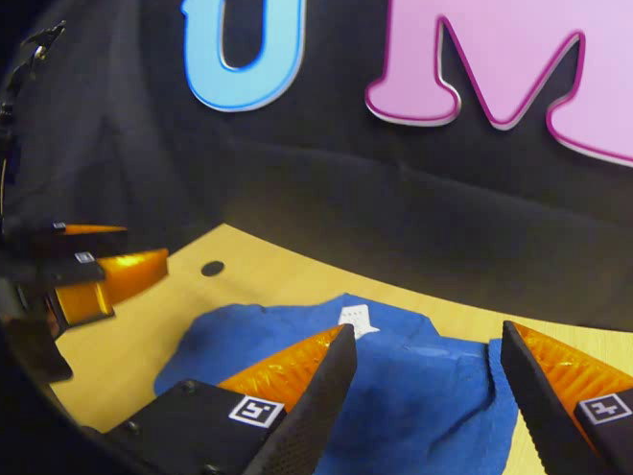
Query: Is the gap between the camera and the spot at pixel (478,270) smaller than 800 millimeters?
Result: Yes.
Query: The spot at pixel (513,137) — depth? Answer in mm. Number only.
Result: 246
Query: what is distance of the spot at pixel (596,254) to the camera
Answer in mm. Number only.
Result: 255
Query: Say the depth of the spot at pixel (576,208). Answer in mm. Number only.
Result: 241
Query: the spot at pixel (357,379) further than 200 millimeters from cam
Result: Yes.
